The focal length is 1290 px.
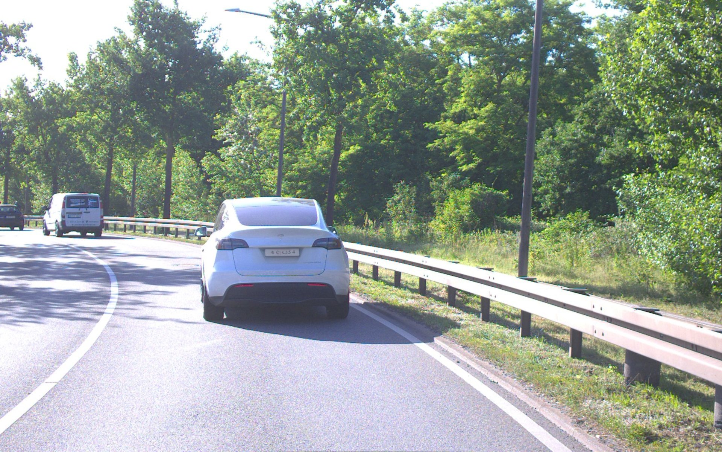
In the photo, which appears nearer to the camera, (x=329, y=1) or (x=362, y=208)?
(x=329, y=1)

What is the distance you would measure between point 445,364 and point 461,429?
3484 mm

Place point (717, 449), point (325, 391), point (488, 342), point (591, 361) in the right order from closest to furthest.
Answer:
point (717, 449), point (325, 391), point (591, 361), point (488, 342)

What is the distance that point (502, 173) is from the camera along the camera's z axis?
186ft

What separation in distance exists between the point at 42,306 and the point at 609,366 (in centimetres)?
1019

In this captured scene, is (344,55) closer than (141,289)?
No

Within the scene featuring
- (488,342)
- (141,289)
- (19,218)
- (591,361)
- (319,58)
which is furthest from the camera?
(19,218)

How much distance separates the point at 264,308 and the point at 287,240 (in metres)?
0.93

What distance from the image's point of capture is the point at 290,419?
905 cm

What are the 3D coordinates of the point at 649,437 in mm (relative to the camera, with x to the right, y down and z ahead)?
(1743, 1281, 7716)

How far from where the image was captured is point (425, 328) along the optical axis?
50.3 ft

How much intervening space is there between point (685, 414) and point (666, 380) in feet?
4.04

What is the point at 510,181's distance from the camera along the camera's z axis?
5680cm

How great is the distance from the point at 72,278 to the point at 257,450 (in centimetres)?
1853

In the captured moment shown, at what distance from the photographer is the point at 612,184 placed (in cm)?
4343

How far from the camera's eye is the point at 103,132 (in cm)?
6625

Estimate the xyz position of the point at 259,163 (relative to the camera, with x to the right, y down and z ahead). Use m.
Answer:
(-5.25, -3.03, 68.20)

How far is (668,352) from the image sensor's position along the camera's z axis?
334 inches

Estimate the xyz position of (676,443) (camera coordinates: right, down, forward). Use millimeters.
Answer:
(1878, 1301, 7622)

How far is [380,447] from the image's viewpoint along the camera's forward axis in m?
7.98

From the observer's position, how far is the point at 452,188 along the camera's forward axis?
56.1m

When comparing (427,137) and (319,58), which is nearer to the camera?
(319,58)

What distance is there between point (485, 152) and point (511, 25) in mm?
5602
